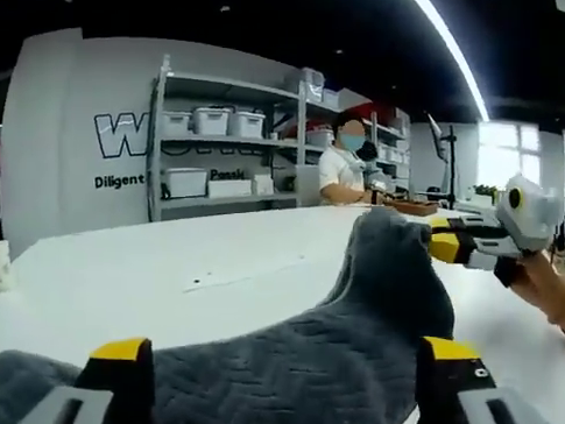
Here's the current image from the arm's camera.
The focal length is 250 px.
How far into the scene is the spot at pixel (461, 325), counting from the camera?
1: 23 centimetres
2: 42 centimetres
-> 1
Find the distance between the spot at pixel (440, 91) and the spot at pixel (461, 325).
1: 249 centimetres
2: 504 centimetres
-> 2
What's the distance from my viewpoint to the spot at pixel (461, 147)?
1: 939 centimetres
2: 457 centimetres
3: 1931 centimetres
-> 2
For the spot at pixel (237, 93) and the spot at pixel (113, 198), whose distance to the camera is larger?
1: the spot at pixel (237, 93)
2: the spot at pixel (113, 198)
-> 1
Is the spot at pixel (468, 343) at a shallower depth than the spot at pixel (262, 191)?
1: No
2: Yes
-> 2
